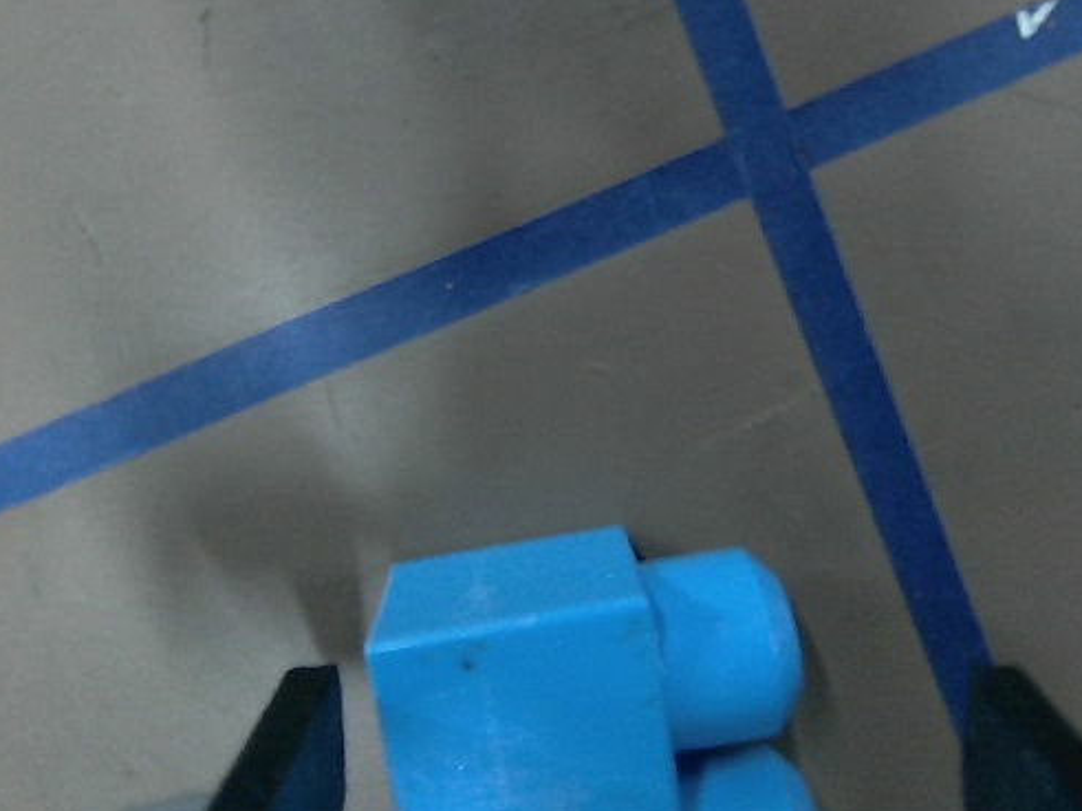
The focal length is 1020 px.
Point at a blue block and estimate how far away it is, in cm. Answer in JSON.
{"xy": [547, 671], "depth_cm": 13.3}
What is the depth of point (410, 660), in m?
0.132
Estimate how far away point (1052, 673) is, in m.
0.171
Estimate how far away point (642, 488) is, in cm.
16.3
